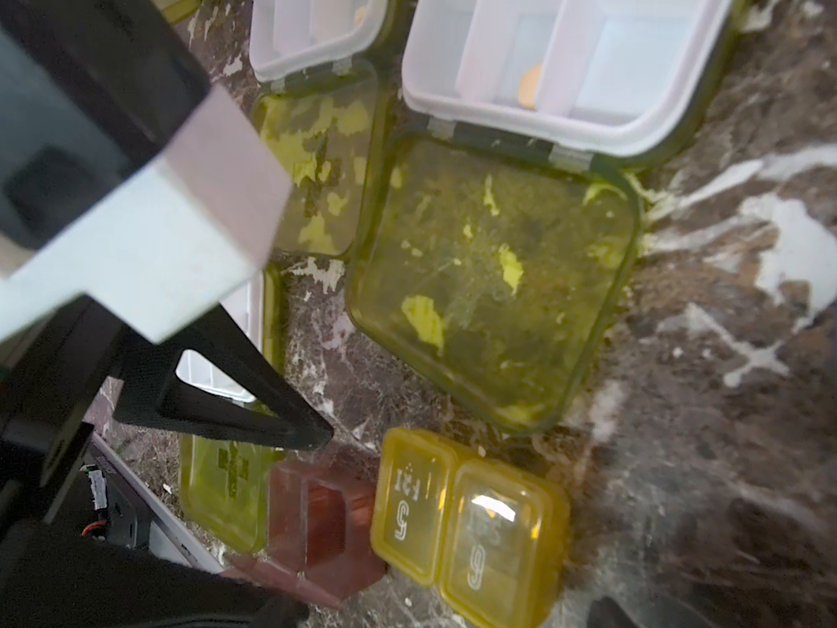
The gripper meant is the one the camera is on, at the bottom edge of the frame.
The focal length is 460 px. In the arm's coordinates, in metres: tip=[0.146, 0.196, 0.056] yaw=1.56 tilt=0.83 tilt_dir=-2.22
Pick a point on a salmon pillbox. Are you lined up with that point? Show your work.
Salmon pillbox: at (326, 525)
Spot straight below the gripper: (508, 577)
Error right in the picture ≈ -0.091 m
Error up in the picture ≈ -0.010 m, ignoring height (the point only appears above the landing spot because of the viewpoint)
Picture right, in the arm's axes = (cos(yaw), sin(yaw)) = (cos(1.56), sin(1.56)) = (0.011, 1.000)
Picture up, in the arm's axes = (-sin(yaw), cos(yaw)) = (-1.000, 0.011)
Move = error right × picture right + error up × picture up = -0.091 × (0.011, 1.000) + (-0.010) × (-1.000, 0.011) = (0.009, -0.091) m
Target = tip + move = (0.146, 0.196) + (0.009, -0.091) = (0.155, 0.105) m
Length of the move = √(0.009² + (-0.091)²) = 0.091 m
Lined up (within 0.02 m)? 0.091 ≥ 0.02, so no
